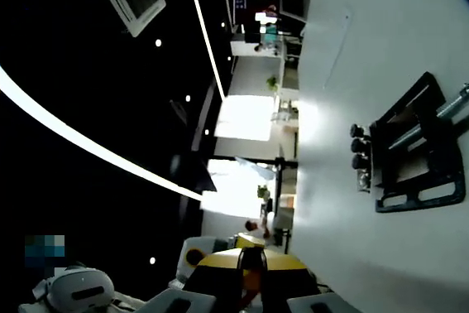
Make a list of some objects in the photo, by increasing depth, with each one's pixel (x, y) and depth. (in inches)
- black knob: [359, 161]; 7.2 in
- black knob: [357, 146]; 7.4 in
- black knob: [356, 131]; 7.6 in
- green potted plant: [271, 83]; 162.1 in

